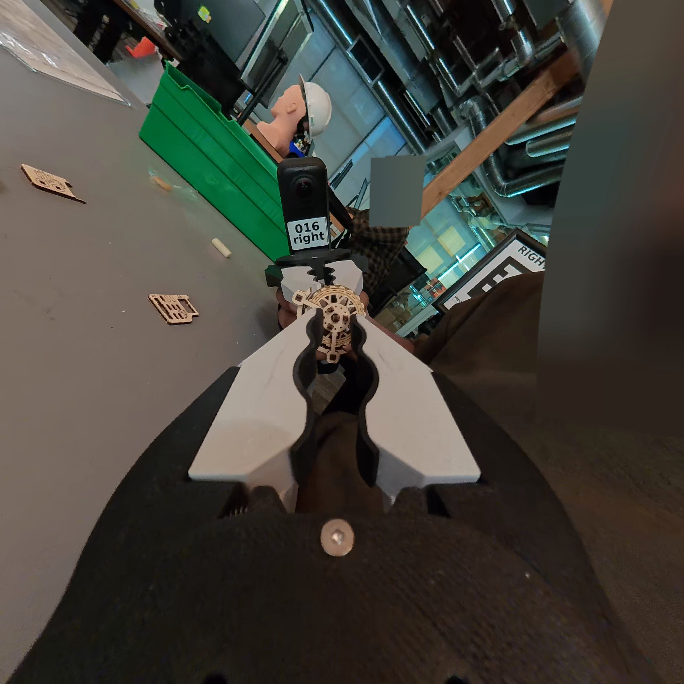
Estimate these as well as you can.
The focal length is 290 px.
Is the spot at pixel (393,486) nearer the camera than the spot at pixel (1,184), or is it the reverse?
Options: the spot at pixel (1,184) | the spot at pixel (393,486)
the spot at pixel (393,486)
Does the spot at pixel (190,188) appear deeper in the image than the spot at pixel (229,468)?
Options: Yes | No
Yes
What is the distance between the camera and the spot at pixel (529,257)?
Options: 38.9cm | 77.7cm | 9.8cm | 19.5cm
77.7cm
What's the distance from my viewpoint to the spot at pixel (424,65)?
Options: 848.0cm | 398.5cm | 3839.9cm | 1804.5cm
398.5cm
How far back from the lens is the spot at pixel (143,330)?
Options: 41.6cm | 19.3cm | 28.4cm
19.3cm
